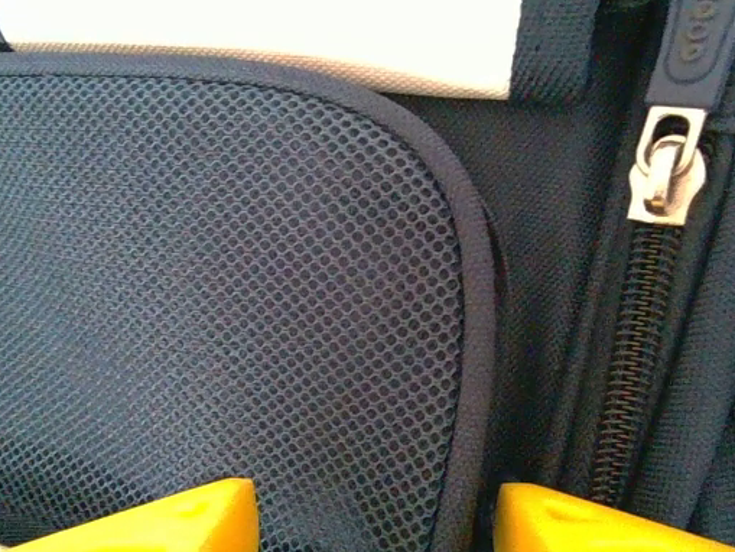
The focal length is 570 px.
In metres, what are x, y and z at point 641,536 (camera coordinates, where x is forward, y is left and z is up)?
(0.069, -0.034, -0.033)

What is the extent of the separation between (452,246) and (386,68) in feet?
0.116

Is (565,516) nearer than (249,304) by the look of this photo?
Yes

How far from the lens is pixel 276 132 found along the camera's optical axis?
0.348 feet

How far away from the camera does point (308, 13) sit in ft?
0.349

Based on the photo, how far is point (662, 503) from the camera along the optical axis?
89mm

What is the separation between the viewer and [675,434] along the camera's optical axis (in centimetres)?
8.9

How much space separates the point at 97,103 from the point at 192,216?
0.102 ft

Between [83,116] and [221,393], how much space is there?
0.063 metres

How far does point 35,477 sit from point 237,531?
0.206ft

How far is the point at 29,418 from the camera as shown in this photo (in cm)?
12.0

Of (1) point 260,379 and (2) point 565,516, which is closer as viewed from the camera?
(2) point 565,516

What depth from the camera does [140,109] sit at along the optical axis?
0.371 feet

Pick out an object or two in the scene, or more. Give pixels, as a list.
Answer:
- mesh pocket (188,272)

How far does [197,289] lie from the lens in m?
0.110

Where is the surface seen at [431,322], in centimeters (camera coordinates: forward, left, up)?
(9.6, -1.1, -0.8)

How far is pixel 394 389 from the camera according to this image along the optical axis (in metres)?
0.097
